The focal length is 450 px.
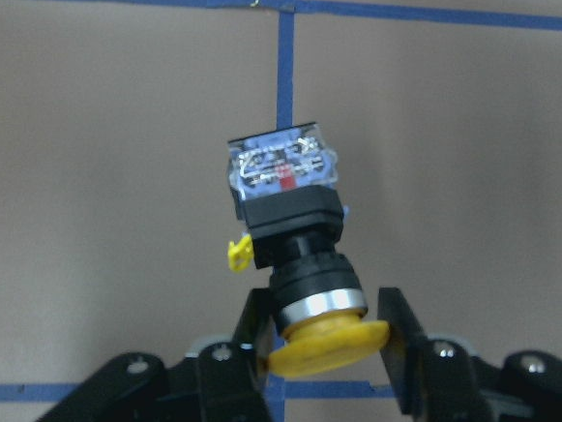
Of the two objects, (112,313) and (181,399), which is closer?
(181,399)

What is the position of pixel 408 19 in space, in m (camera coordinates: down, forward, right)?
(-0.123, 0.288, 0.082)

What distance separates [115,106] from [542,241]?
0.900ft

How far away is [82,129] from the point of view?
0.267 meters

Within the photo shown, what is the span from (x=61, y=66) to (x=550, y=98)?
0.307 m

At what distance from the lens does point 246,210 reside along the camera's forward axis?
0.146m

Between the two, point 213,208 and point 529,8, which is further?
point 529,8

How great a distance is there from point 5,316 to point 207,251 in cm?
11.6

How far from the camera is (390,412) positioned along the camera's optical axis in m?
0.265

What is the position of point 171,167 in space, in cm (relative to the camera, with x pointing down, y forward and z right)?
(-2.5, 26.8, -6.4)

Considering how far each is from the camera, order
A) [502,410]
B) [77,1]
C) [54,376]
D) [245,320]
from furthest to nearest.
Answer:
1. [77,1]
2. [54,376]
3. [245,320]
4. [502,410]

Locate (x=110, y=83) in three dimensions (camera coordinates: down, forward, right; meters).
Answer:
(-0.076, 0.271, -0.101)

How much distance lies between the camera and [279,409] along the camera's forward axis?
0.260 metres

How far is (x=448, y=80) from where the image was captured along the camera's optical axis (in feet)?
0.938

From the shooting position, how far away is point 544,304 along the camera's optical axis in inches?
10.90

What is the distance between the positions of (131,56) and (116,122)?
41 mm

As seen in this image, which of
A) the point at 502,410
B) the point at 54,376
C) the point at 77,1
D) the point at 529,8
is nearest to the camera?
the point at 502,410

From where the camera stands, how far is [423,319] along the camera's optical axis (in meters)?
0.271

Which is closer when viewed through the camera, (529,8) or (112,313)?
(112,313)

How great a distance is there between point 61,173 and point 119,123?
4.4 centimetres

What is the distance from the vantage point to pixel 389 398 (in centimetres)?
26.5

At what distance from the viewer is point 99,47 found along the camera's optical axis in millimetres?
272

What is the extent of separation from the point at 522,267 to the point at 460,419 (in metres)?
0.231
